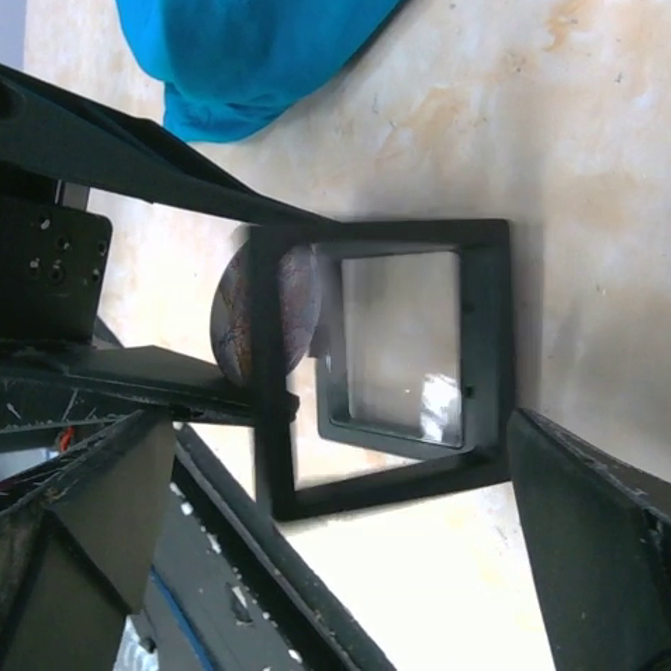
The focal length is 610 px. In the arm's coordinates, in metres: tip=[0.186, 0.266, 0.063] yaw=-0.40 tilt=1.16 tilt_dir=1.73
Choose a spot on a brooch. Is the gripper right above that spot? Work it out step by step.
Brooch: at (249, 312)
Going straight down, the gripper lands at: (452, 411)
Error right in the picture ≈ 0.000 m
Error up in the picture ≈ 0.025 m
Picture right, in the arm's axes = (cos(yaw), sin(yaw)) = (cos(-0.40), sin(-0.40)) = (0.921, -0.389)
Picture up, in the arm's axes = (-sin(yaw), cos(yaw)) = (0.389, 0.921)
Move = error right × picture right + error up × picture up = 0.000 × (0.921, -0.389) + 0.025 × (0.389, 0.921) = (0.010, 0.023) m
Goal = tip + move = (0.186, 0.266) + (0.010, 0.023) = (0.196, 0.289) m
Distance to move = √(0.010² + 0.023²) = 0.025 m
Lined up (within 0.02 m)? 0.025 ≥ 0.02, so no
